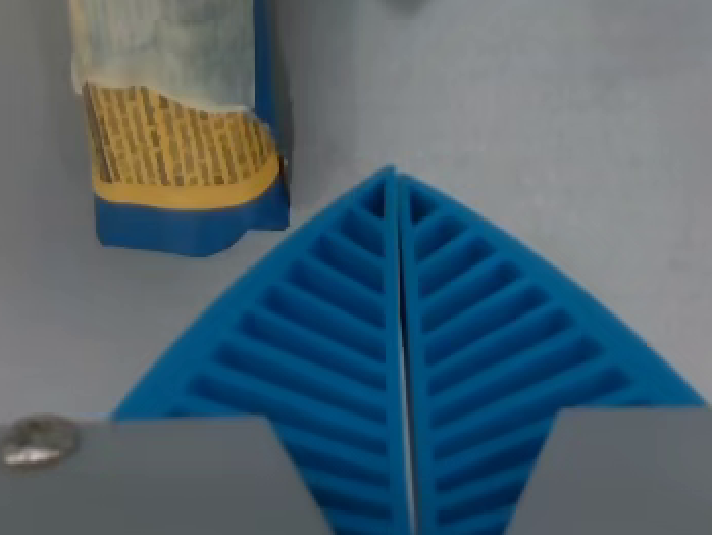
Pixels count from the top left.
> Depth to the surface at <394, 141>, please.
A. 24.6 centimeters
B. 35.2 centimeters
A. 24.6 centimeters
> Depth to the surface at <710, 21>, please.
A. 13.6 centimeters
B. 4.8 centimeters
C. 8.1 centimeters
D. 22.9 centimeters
D. 22.9 centimeters
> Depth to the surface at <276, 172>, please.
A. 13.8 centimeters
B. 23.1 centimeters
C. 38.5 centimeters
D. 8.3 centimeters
B. 23.1 centimeters
